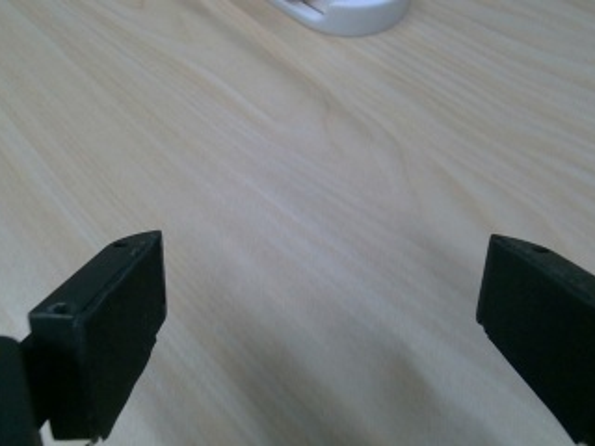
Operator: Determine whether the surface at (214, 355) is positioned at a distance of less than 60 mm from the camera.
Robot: no
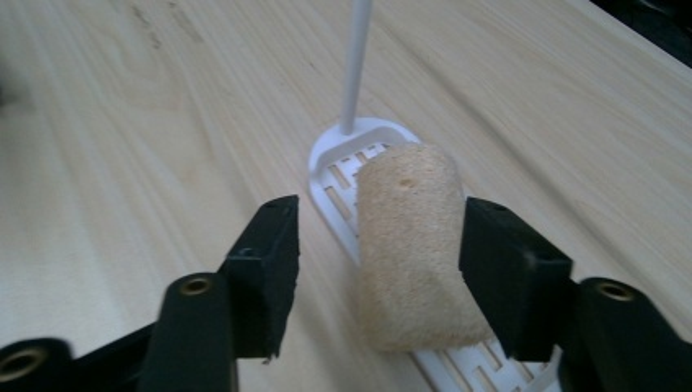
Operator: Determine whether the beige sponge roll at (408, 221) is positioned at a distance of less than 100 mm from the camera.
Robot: no
